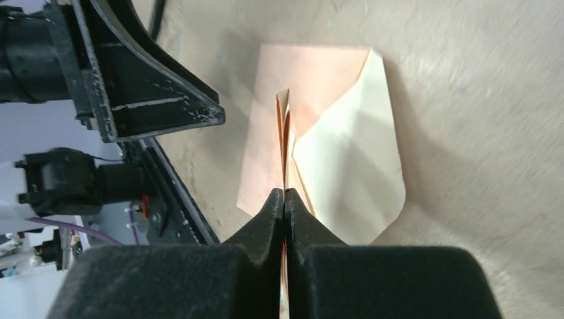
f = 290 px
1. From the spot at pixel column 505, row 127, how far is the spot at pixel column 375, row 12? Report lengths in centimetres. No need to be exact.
10 cm.
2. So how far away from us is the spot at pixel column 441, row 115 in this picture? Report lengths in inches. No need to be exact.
6 in.
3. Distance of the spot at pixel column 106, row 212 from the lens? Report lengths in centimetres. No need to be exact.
64 cm.
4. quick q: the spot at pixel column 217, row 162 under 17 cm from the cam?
No.
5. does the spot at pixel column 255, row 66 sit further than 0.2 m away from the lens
Yes.
